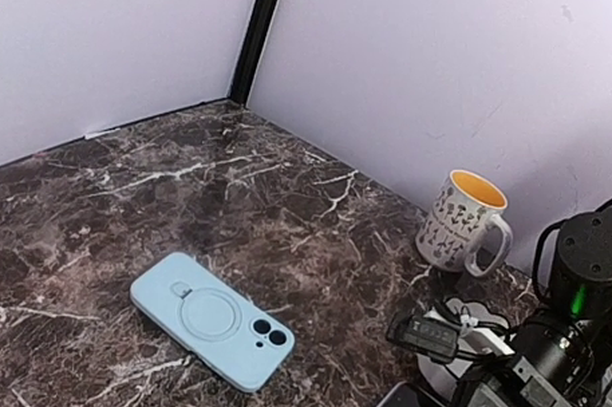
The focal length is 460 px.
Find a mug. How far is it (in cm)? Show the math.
Location: (468, 208)
Opposite edges: (432, 208), (510, 249)
Size in pixels = sqrt((510 - 432)^2 + (249 - 208)^2) = 88 px
Physical size: about 11.6 cm
Distance from the camera = focal length * physical size / size in pixels = 460 * 11.6 / 88 = 60.6 cm
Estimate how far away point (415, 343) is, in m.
0.319
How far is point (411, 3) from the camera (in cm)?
68.4
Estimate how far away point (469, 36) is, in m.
0.659
